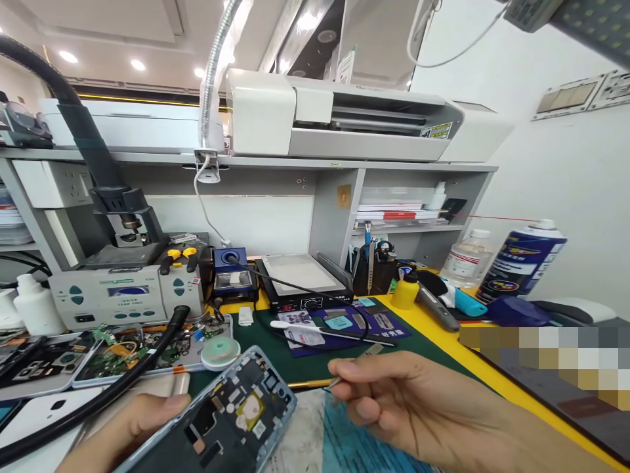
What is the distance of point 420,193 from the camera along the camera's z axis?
0.50 metres

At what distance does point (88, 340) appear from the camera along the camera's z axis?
0.25 meters

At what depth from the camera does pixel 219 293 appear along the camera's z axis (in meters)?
0.37

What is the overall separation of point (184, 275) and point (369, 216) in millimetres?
375

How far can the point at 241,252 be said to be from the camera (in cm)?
43.4

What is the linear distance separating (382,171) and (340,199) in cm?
23.0

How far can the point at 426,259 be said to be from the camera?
698 mm

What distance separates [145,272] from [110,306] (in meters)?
0.09

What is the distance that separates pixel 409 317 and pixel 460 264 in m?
0.23

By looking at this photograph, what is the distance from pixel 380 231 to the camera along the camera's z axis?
19.27 inches

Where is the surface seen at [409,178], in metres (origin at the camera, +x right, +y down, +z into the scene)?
(0.237, -0.202, 0.612)

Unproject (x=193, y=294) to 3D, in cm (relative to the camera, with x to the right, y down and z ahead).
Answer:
(-18.9, 12.0, 29.7)

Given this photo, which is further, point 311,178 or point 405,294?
point 311,178

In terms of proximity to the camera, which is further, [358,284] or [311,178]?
[311,178]

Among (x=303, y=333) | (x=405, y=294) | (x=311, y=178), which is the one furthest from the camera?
(x=311, y=178)

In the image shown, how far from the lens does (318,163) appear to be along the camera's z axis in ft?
1.21

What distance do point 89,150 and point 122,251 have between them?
186 millimetres

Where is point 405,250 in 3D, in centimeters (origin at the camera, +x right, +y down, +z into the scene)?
(26.3, 5.4, 70.6)

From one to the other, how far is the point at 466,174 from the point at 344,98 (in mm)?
369

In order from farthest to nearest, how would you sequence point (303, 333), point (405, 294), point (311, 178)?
point (311, 178)
point (405, 294)
point (303, 333)

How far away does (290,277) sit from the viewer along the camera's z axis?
0.42 m

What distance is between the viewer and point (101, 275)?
0.24 metres

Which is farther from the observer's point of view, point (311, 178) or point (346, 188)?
point (311, 178)
